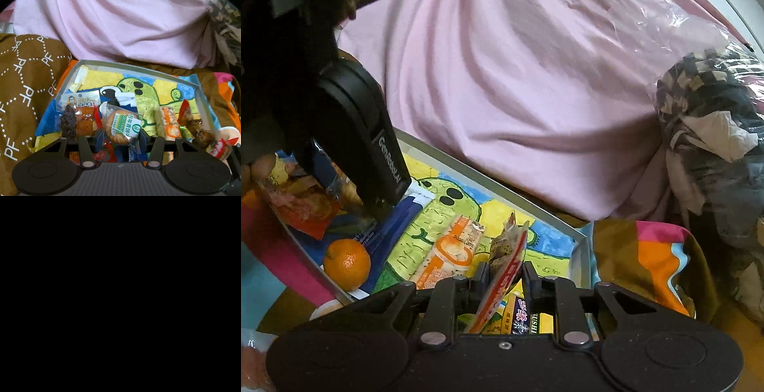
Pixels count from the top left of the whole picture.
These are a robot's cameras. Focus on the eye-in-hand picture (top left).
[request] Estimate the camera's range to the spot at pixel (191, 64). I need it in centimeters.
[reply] Approx. 35.9 centimeters
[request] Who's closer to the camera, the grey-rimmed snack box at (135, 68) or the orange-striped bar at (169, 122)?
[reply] The orange-striped bar
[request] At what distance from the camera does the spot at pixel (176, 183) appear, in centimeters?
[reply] Approx. 4.0 centimeters
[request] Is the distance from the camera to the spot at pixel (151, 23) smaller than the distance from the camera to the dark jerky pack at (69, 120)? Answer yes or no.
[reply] No
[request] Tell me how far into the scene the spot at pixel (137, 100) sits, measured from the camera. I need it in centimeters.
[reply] Approx. 24.9 centimeters
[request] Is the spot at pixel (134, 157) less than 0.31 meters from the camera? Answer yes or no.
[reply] Yes
